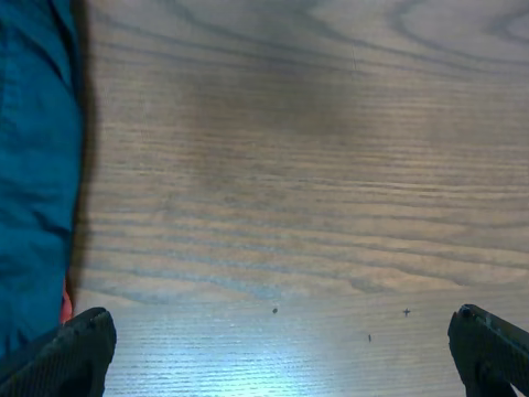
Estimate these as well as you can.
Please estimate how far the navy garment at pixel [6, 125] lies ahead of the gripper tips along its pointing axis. 155 millimeters.
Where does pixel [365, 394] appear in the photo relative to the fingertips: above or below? Pixel [365, 394] appears below the fingertips in the photo.
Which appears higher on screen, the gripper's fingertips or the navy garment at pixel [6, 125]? In the camera image, the navy garment at pixel [6, 125] appears higher than the gripper's fingertips.
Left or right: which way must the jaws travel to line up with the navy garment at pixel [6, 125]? Left, that's it.
